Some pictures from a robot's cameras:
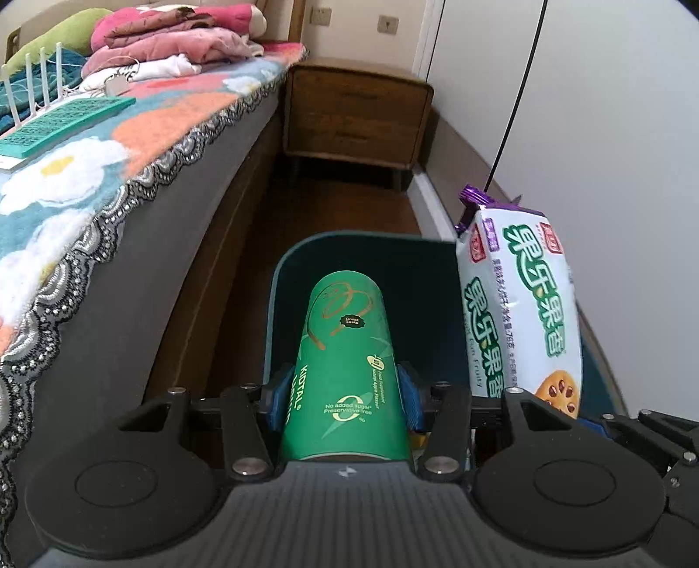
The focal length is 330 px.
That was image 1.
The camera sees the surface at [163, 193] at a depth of 0.293 m.
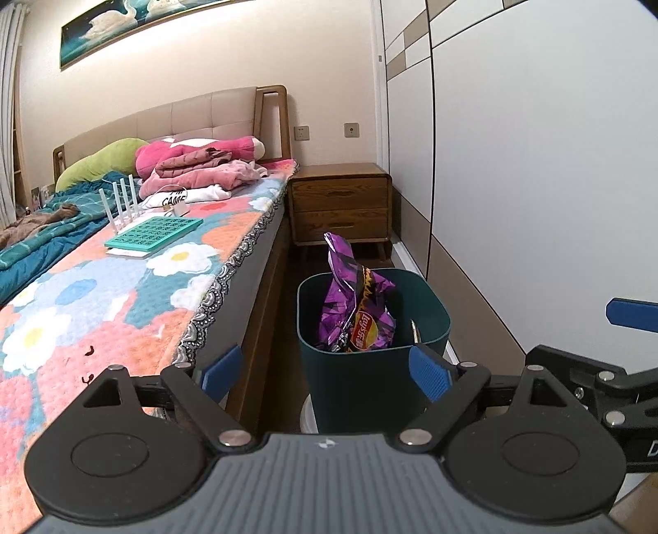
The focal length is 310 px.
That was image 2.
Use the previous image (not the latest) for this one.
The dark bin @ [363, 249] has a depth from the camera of 0.252 m.
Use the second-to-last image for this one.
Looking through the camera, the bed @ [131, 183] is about 0.235 m away.
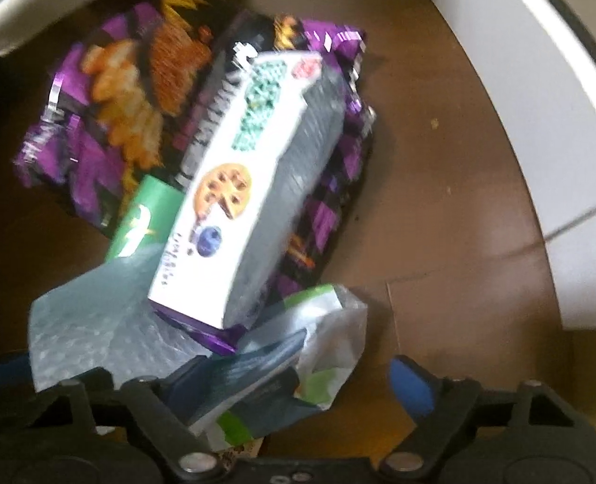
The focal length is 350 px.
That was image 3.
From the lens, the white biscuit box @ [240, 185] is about 0.186 m away.
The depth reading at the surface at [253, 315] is 0.183 m.
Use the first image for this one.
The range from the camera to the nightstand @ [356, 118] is 1.003 m.
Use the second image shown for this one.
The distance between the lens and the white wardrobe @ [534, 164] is 0.405 m.
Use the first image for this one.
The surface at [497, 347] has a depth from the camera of 0.146 m.
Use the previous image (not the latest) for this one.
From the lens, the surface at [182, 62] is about 1.358 m away.
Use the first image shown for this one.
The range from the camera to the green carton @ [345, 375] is 0.112 m.
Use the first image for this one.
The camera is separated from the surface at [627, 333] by 0.295 m.
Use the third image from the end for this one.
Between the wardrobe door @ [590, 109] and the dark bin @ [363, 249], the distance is 0.440 m.
